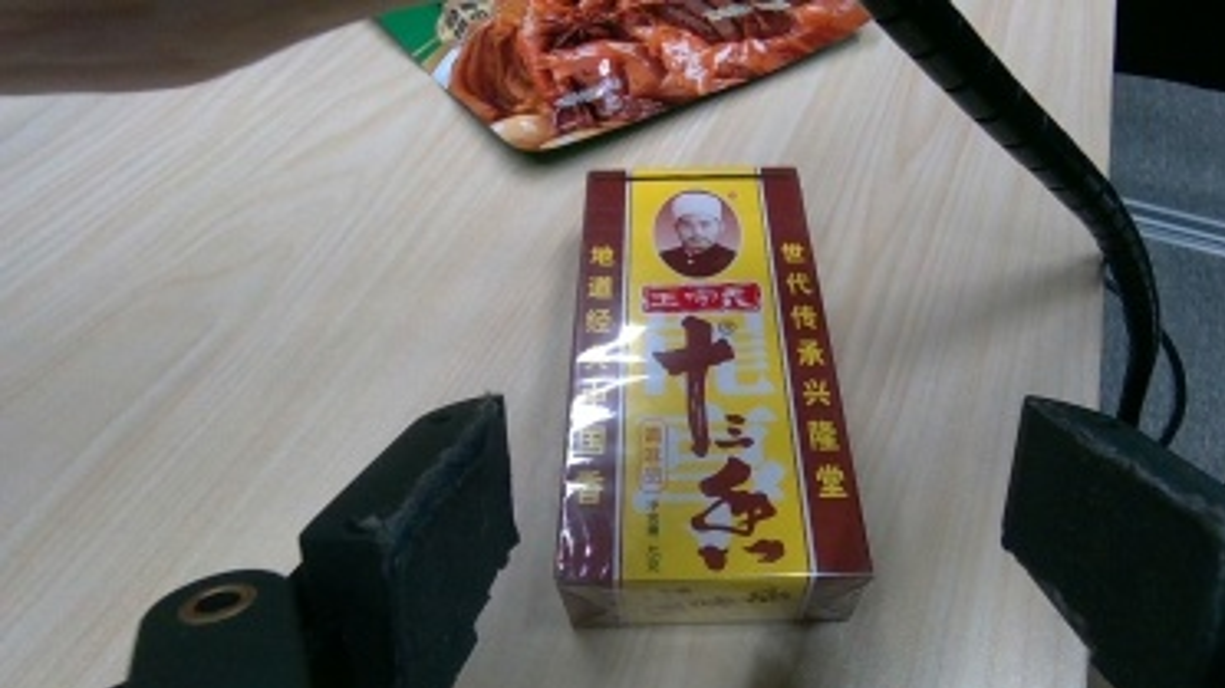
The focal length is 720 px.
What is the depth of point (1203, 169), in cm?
132.4
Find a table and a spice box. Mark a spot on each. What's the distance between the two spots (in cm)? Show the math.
Table: pixel (248, 297), depth ≈ 20.0 cm
Spice box: pixel (716, 396), depth ≈ 15.3 cm
Difference across the image ≈ 13.3 cm
Depth difference = 20.0 - 15.3 = 4.7 cm
Straight-line distance = √(difference across the image² + depth difference²) = √(13.3² + 4.7²) = 14.1 cm
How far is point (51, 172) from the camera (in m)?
0.229
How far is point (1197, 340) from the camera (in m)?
1.083
